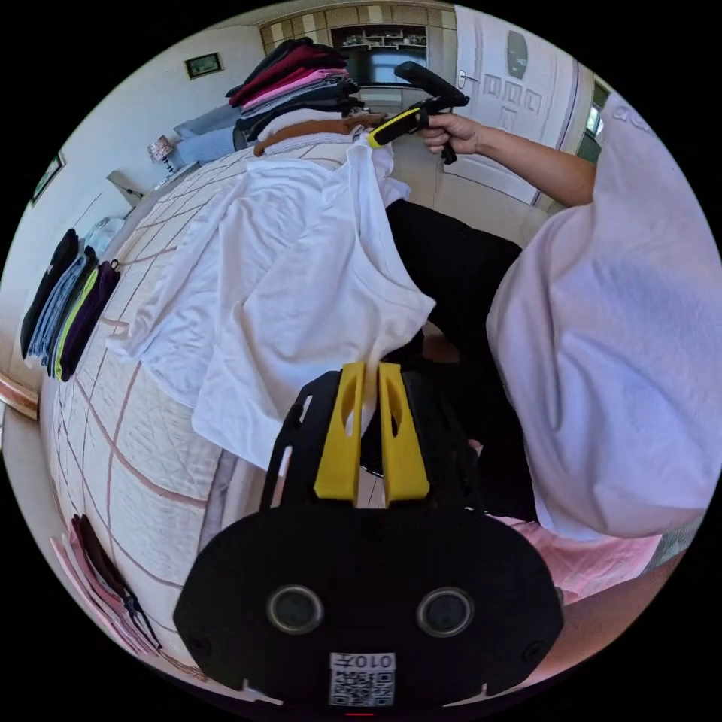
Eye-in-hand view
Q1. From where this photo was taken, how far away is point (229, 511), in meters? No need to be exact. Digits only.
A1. 0.22

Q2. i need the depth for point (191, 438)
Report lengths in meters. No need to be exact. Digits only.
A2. 0.18

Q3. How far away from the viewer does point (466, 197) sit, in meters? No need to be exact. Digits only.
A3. 1.14

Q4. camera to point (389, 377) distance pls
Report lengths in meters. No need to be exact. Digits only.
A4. 0.11

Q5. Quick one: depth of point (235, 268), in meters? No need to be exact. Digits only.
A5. 0.23

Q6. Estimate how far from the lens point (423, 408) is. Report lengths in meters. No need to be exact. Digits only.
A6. 0.09

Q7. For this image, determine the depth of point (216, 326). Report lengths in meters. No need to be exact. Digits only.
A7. 0.21

